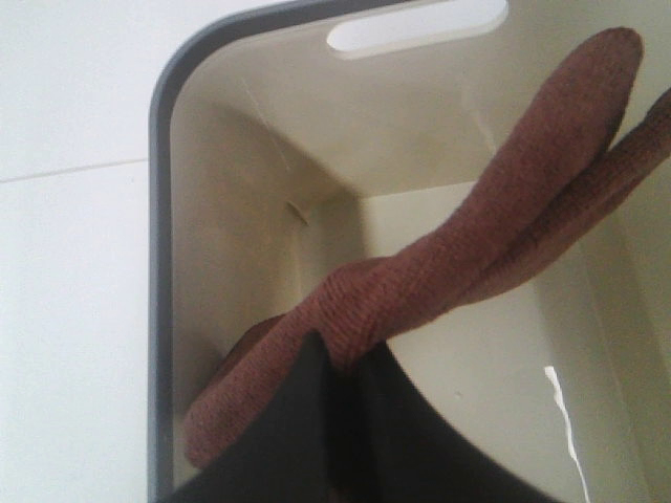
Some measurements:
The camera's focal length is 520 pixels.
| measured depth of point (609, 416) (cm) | 32.4 |
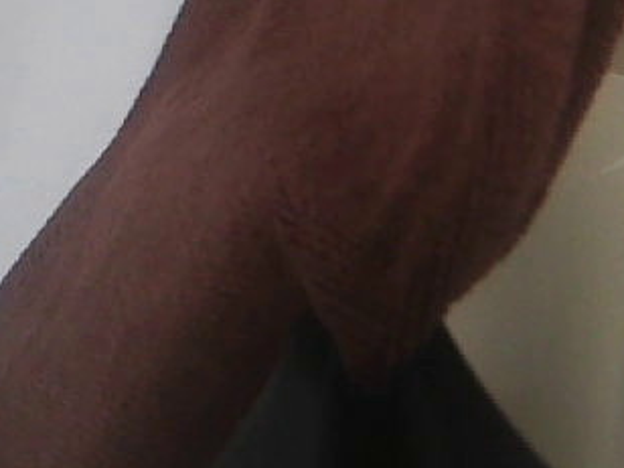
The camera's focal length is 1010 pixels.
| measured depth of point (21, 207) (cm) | 45.2 |
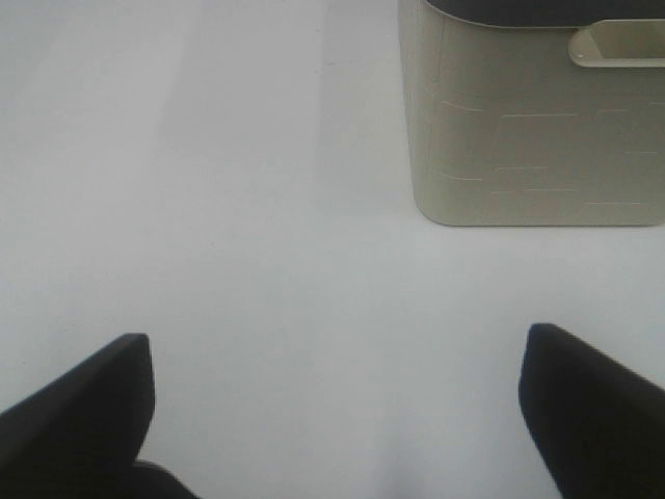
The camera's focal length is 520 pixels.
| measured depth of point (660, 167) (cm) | 35.9 |
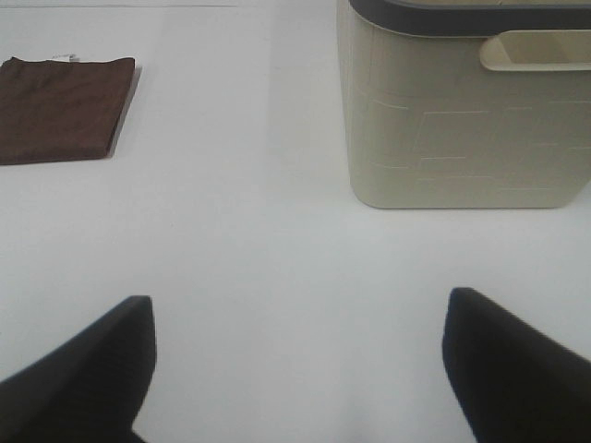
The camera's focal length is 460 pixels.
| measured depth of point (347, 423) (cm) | 32.0 |
